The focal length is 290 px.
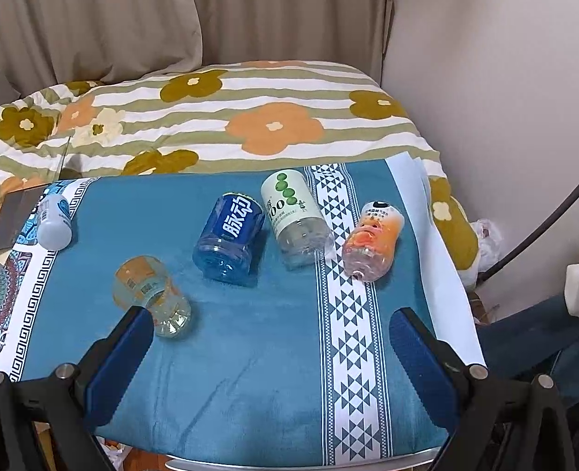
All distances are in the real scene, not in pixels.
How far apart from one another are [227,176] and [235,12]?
112.4 centimetres

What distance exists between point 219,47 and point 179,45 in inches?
7.97

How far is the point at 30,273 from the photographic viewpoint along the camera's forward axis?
0.31m

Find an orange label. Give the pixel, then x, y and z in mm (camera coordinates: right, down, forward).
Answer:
(150, 294), at (-125, 54, 235)

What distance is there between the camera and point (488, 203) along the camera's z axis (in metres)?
0.70

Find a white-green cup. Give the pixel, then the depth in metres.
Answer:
[294, 215], 0.308 metres

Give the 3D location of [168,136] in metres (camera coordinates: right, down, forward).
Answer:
(-0.375, -0.310, 0.804)

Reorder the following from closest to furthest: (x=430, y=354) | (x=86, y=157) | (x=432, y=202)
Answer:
(x=430, y=354) < (x=432, y=202) < (x=86, y=157)

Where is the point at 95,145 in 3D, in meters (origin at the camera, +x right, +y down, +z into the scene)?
(-0.687, -0.324, 0.816)

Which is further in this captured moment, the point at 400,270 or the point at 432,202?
the point at 432,202

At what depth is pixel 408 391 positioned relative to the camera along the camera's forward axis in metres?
0.25

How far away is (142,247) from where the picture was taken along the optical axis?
347mm

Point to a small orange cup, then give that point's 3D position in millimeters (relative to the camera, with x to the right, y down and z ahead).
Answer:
[374,241], at (90, 6, 293)

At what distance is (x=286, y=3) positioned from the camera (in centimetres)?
100.2

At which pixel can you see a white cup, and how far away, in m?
(53, 220), 0.306 m

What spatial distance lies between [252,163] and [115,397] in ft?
2.29

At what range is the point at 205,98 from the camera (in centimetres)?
91.8

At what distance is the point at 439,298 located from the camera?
0.874 ft

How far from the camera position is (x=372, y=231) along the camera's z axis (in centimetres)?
30.1

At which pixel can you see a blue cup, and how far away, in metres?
(231, 234), 0.290 metres

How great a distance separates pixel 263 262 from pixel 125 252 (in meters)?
0.19

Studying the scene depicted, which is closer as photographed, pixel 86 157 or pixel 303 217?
pixel 303 217
